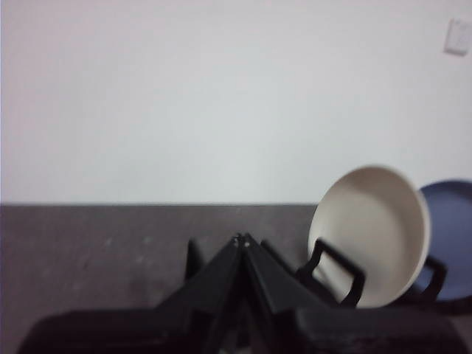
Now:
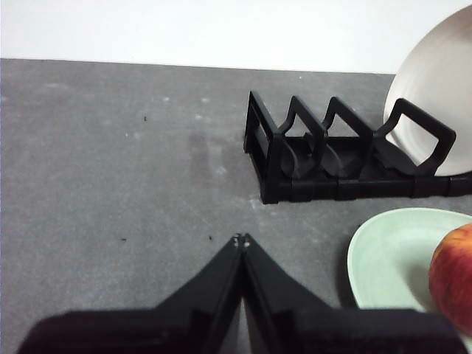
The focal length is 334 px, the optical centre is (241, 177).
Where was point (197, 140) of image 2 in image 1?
[138, 285]
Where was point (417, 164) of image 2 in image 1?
[339, 301]
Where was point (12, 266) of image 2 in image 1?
out of view
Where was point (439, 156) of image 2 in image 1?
[356, 293]
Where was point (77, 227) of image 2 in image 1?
out of view
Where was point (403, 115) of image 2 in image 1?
[324, 251]
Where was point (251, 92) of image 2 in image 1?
[191, 240]
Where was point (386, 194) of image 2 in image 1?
hidden
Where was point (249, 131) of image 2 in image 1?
[190, 275]
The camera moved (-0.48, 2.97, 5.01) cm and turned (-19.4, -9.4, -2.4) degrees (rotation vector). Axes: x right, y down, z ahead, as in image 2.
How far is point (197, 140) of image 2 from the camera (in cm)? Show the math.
In image 1: (138, 285)
Lens distortion: small
Without the rotation = (138, 285) rotated by (19.4, 9.4, 2.4) degrees = (198, 164)
Parallax in y = 164 - 140 = 24 px
Pixels from centre = 164 - 177 = -13 px
Depth = (focal length * move down - pixels from centre * move ahead) / parallax = (334 * 2.97 - (-13) * 5.01) / 24 = (991.98 - (-65.13)) / 24 = 1057.11 / 24 = 44.0 cm
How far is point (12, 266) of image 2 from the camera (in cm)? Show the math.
In image 1: out of view, so can't triangulate
Depth by eye ≈ 25.1 cm
